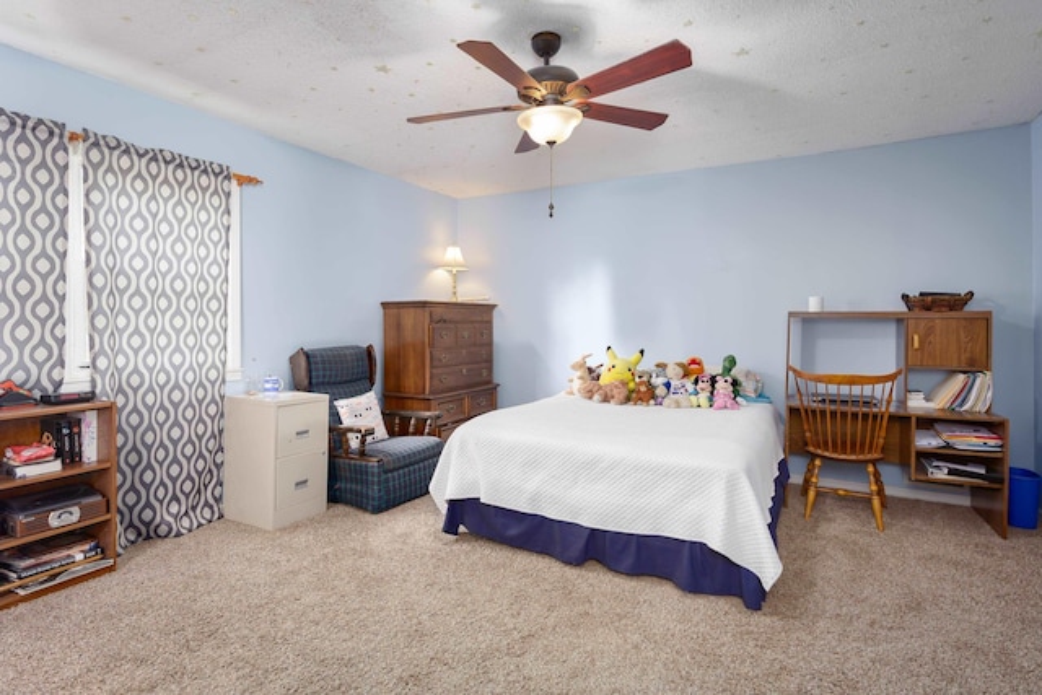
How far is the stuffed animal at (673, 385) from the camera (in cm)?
397.1
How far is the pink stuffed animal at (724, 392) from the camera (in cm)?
377.4
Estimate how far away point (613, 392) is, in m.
3.951
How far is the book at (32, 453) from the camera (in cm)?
254.5
